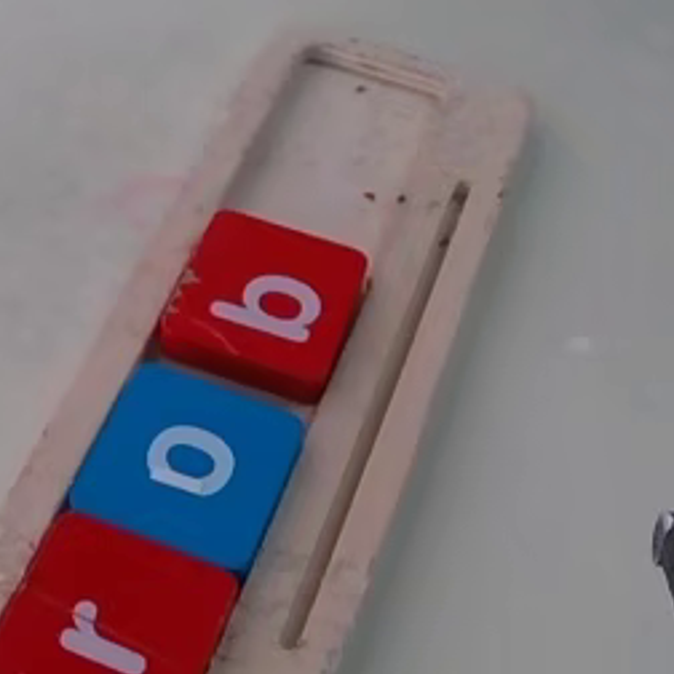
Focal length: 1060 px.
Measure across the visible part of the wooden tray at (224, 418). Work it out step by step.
Physical size ≈ 6.1 cm
Endpoints: (84, 362), (402, 489)
Size in pixels = √((402 - 84)² + (489 - 362)²) = 342 px
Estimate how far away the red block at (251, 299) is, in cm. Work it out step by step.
Physical size ≈ 3.2 cm
Endpoints: (183, 276), (347, 332)
Size in pixels = √((347 - 183)² + (332 - 276)²) = 173 px
Distance = focal length × physical size / size in pixels = 1060 × 3.2 / 173 = 19.6 cm
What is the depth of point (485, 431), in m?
0.194
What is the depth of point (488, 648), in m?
0.174
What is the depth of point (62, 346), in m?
0.200
